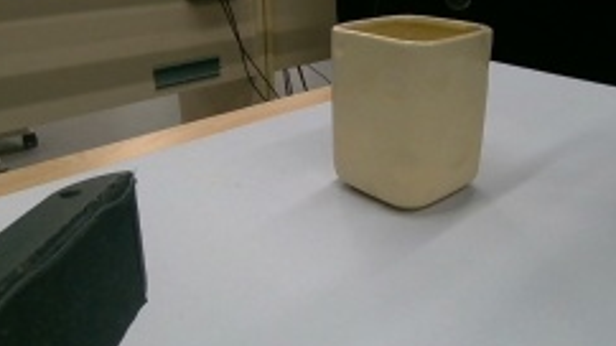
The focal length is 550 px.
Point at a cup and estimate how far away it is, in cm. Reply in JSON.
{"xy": [408, 59], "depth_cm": 31.0}
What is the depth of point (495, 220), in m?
0.346
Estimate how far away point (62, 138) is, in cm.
209.4
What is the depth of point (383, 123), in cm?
33.3
